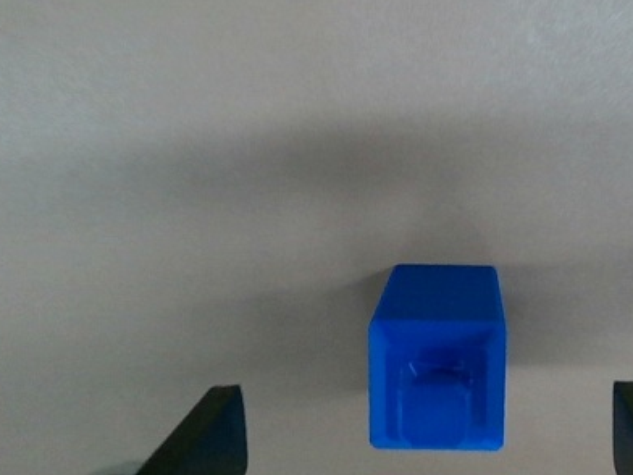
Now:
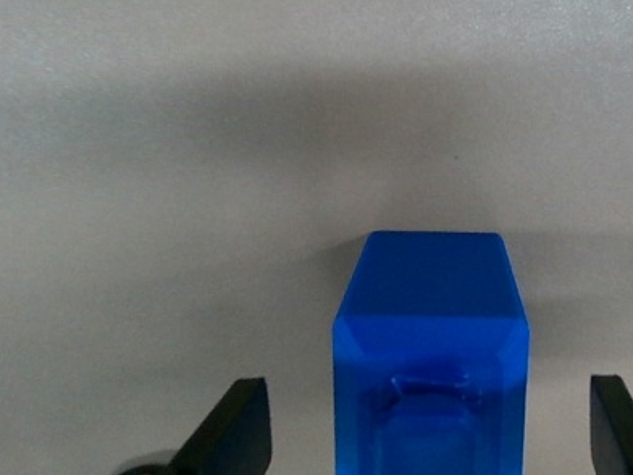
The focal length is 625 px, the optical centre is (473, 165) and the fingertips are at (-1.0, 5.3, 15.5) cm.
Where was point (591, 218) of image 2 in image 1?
[565, 254]
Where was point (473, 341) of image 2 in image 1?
[468, 338]
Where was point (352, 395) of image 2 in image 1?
[382, 375]
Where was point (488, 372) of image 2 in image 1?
[477, 359]
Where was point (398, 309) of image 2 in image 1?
[414, 315]
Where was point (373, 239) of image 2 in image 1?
[397, 270]
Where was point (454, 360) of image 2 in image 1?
[453, 350]
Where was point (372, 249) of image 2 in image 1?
[396, 277]
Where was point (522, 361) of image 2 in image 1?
[501, 352]
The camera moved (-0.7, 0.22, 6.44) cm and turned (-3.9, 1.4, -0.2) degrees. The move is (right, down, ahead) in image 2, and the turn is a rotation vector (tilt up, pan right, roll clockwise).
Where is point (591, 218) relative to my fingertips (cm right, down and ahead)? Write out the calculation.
Match in image 1: (565, 254)
Lens distortion: small
With the camera's turn undone = (565, 254) rotated by (3.9, -1.4, 0.2) degrees = (549, 211)
Disparity in x = 549 − 591 = -42 px
Pixels from centre = 549 − 473 = 76 px
Depth = (focal length × move right − pixels from centre × move ahead) ÷ disparity = (625 × (-0.7) − 76 × 6.44) ÷ (-42) = (-437.5 − 489.44) ÷ (-42) = -926.94 ÷ (-42) = 22.1 cm
Right of the camera = (x − centre x) × depth ÷ focal length = (591 − 473) × 22.1 ÷ 625 = 4.2 cm
Down from the camera = (y − centre y) × depth ÷ focal length = (218 − 165) × 22.1 ÷ 625 = 1.9 cm
From the fingertips = (right, down, depth) − fingertips = (4.2, 1.9, 22.1) − (-1.0, 5.3, 15.5) = (5.2, -3.4, 6.6) cm
If I closed now, would that point be between the fingertips? no
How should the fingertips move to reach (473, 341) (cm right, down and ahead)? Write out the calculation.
Match in image 1: (468, 338)
Lens distortion: small
With the camera's turn undone = (468, 338) rotated by (3.9, -1.4, 0.2) degrees = (452, 293)
Disparity in y = 293 − 341 = -48 px
Pixels from centre = 293 − 165 = 128 px
Depth = (focal length × move down − pixels from centre × move ahead) ÷ disparity = (625 × 0.22 − 128 × 6.44) ÷ (-48) = (137.5 − 824.32) ÷ (-48) = -686.82 ÷ (-48) = 14.3 cm
Right of the camera = (x − centre x) × depth ÷ focal length = (473 − 473) × 14.3 ÷ 625 = 0.0 cm
Down from the camera = (y − centre y) × depth ÷ focal length = (341 − 165) × 14.3 ÷ 625 = 4.0 cm
From the fingertips = (right, down, depth) − fingertips = (0.0, 4.0, 14.3) − (-1.0, 5.3, 15.5) = (1.0, -1.3, -1.2) cm
If I closed now, would that point be between the fingertips? maybe
